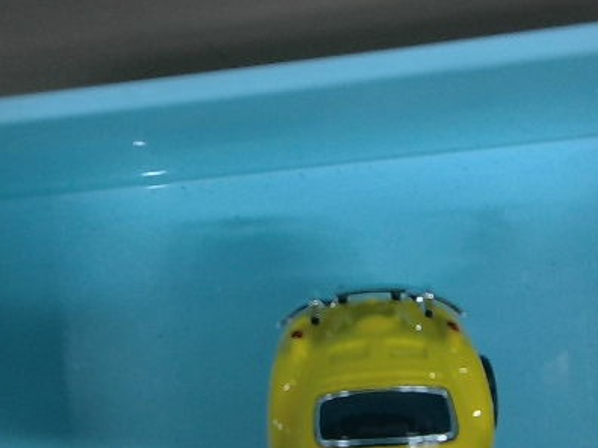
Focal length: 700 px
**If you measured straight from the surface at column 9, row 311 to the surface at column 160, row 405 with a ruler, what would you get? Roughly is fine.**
6 cm.

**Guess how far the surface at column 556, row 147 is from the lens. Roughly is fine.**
20 cm.

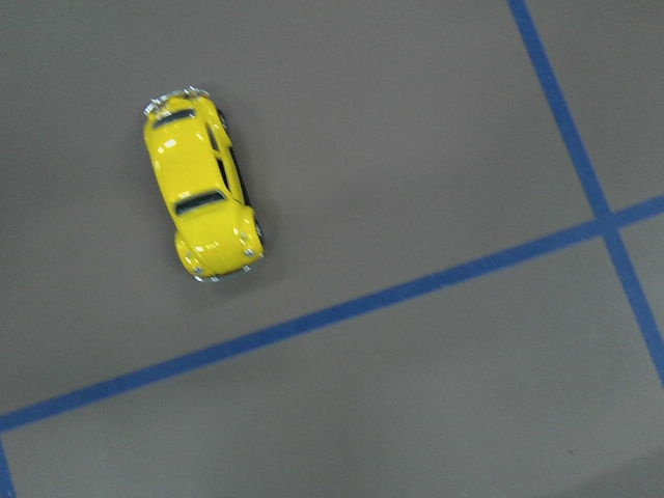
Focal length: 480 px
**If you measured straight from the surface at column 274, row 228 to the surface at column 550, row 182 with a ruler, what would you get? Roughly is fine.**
17 cm.

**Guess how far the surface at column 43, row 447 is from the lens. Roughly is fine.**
29 cm.

